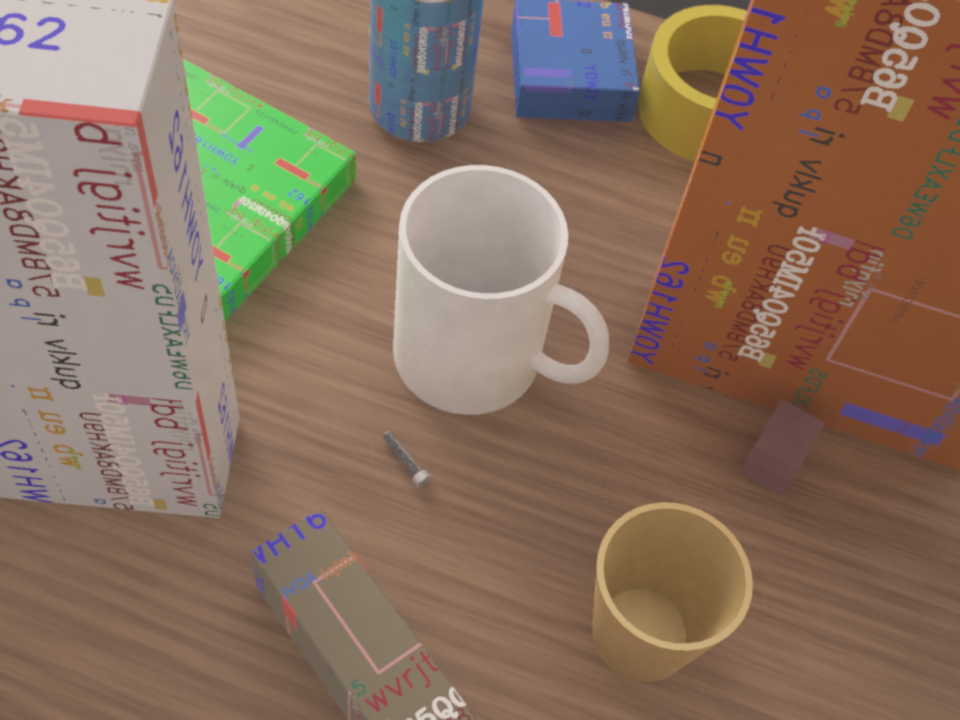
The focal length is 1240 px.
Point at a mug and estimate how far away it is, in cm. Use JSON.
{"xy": [485, 255], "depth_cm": 68.9}
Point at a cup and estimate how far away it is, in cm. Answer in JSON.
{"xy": [666, 590], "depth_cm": 62.3}
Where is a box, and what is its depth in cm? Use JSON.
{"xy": [574, 60], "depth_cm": 79.3}
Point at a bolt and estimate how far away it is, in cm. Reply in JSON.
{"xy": [407, 461], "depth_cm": 65.4}
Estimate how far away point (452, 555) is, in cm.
63.5
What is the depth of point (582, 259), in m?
0.745
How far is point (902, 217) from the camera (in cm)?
55.0
